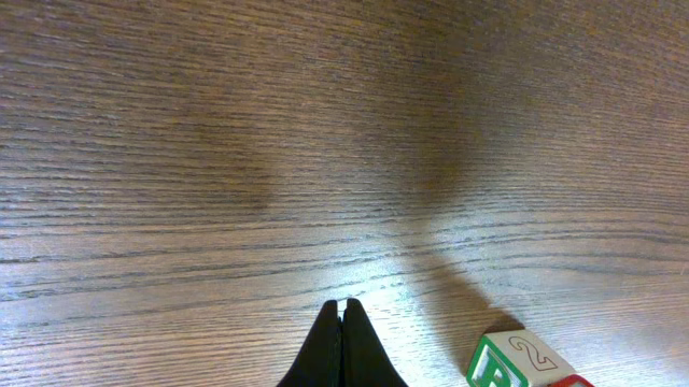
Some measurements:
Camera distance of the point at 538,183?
14.6 cm.
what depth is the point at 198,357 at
12.4 cm.
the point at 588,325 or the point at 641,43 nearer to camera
The point at 641,43.
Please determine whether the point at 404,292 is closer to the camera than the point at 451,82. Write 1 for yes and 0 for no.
0
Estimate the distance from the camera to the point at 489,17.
11.4 cm.
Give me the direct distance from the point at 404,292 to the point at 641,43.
13.8 cm.
